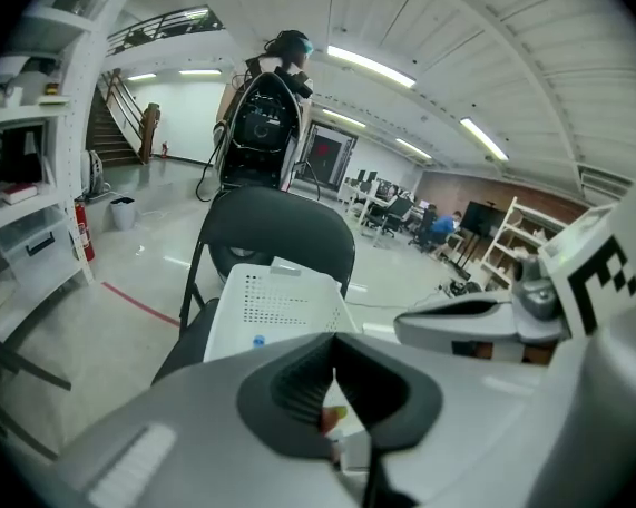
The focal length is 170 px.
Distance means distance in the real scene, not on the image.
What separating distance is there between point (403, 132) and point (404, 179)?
1662mm

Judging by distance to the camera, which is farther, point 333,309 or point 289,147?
point 289,147

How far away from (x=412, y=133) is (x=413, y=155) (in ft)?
3.682

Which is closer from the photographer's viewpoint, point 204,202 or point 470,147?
point 204,202

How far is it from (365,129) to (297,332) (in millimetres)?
5635

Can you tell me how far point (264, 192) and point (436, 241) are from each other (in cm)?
431.5

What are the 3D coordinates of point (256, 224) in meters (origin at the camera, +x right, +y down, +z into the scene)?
(-0.166, -0.079, 0.440)

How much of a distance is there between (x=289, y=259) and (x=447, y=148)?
217.89 inches

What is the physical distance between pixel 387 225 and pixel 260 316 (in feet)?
8.774

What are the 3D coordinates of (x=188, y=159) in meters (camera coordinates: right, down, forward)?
(-3.328, -2.351, 3.395)

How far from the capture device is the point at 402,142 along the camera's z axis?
3.833 m

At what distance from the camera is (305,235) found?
0.458 meters

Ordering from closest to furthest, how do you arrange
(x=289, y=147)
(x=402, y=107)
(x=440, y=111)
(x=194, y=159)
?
(x=289, y=147) → (x=440, y=111) → (x=402, y=107) → (x=194, y=159)

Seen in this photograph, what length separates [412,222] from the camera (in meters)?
4.331

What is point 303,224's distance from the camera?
45.6 centimetres

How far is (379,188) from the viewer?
122.56 inches

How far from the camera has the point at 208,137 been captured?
3221 mm

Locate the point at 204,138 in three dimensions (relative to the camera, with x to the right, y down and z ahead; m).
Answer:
(-2.825, -2.775, 3.220)

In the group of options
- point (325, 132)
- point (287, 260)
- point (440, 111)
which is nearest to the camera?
point (287, 260)

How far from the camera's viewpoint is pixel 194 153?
3.356m

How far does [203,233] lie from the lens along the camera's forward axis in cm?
41.8

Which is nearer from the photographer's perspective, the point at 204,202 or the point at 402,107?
the point at 204,202

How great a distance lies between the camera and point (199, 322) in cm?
42.9
